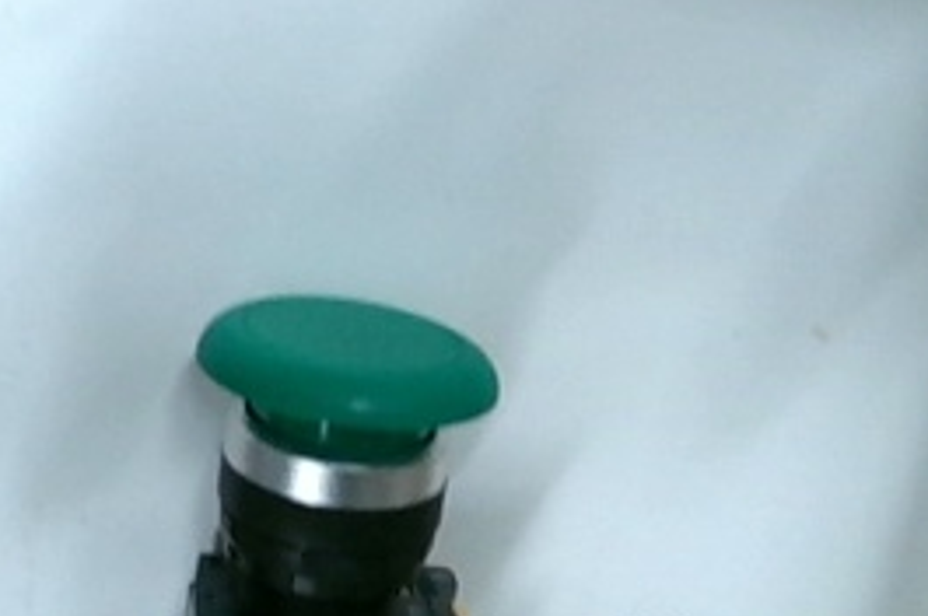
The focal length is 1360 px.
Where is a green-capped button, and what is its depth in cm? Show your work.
Pixel: (344, 379)
Edges: (197, 351), (485, 408)
Span in pixels = √((485 − 197)² + (408 − 351)²) = 294 px
Real span ≈ 3.6 cm
Depth = focal length × real span / span in pixels = 1360 × 3.6 / 294 = 16.7 cm
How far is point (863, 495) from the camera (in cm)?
20.6
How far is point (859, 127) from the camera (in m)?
0.197
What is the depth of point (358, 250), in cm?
19.1
